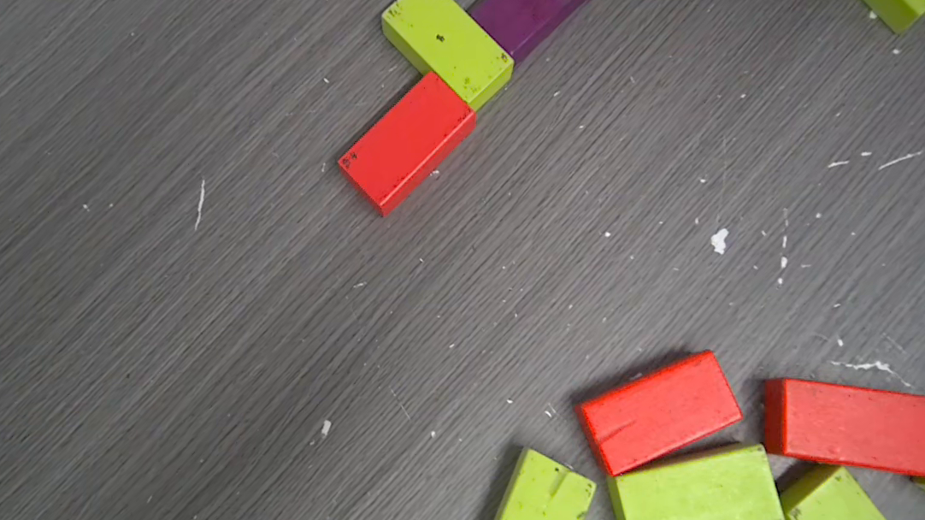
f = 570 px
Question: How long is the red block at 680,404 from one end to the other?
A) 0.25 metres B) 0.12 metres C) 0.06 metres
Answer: C

